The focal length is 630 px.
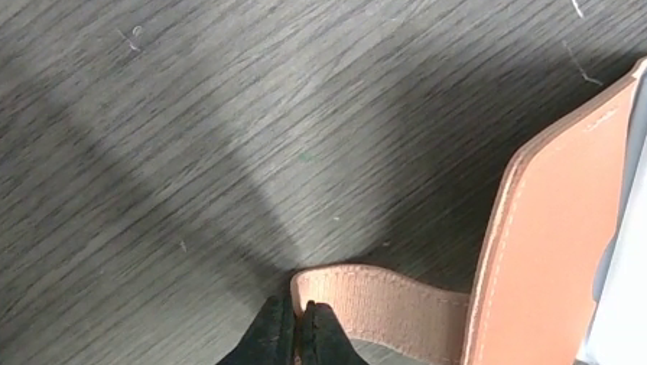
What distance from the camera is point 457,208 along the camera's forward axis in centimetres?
16.7

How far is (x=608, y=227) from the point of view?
0.560 ft

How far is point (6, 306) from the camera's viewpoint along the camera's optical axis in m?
0.13

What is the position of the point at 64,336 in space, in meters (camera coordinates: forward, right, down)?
(0.140, -0.060, 0.036)

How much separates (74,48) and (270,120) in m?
0.04

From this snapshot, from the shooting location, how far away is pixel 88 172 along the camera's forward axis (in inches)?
4.92

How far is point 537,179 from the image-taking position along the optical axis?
0.451ft

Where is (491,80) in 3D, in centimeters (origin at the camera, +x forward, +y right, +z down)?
(15.1, 4.0, -2.4)

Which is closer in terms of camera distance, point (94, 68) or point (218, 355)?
point (94, 68)

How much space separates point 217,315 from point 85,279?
1.34 inches

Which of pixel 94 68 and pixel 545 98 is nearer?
pixel 94 68

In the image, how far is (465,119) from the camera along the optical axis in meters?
0.15

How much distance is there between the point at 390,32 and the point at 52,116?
7.0 centimetres

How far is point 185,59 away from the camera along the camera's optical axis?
0.12m

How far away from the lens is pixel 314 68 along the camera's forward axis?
0.435ft

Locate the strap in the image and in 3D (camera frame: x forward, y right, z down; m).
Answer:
[393,313], at (0.165, 0.019, 0.035)

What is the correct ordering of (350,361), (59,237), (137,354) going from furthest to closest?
(137,354) > (59,237) > (350,361)

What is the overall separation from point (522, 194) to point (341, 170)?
40 millimetres
